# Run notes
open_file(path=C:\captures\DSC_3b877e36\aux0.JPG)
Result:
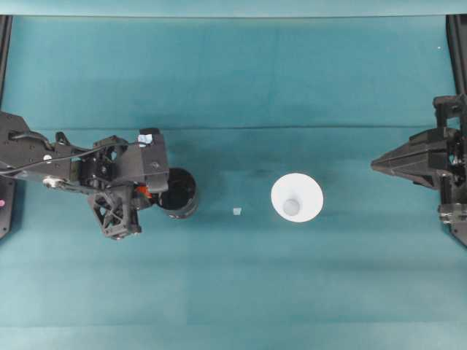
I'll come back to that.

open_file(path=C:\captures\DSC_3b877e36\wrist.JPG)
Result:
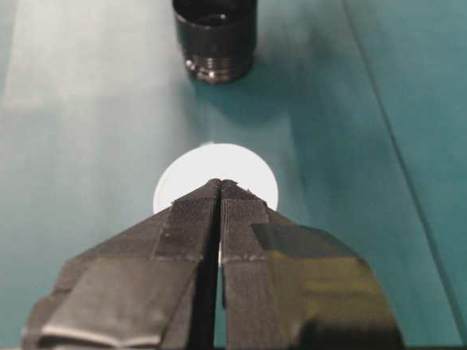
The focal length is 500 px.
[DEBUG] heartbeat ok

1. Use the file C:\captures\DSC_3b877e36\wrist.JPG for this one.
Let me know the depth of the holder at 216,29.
39.0cm
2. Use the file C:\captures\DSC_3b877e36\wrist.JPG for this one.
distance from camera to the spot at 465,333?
32.2cm
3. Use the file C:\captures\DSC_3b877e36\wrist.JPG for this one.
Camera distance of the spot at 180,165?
34.4cm
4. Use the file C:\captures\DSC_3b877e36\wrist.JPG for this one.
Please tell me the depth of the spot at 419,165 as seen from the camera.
39.8cm
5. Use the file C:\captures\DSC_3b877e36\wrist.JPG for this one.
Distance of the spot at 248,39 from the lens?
42.3cm
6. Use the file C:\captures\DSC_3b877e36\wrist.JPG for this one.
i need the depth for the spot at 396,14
49.7cm
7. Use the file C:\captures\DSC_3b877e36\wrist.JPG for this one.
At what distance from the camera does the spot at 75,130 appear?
44.9cm
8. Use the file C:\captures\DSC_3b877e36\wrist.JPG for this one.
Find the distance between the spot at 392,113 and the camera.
43.0cm
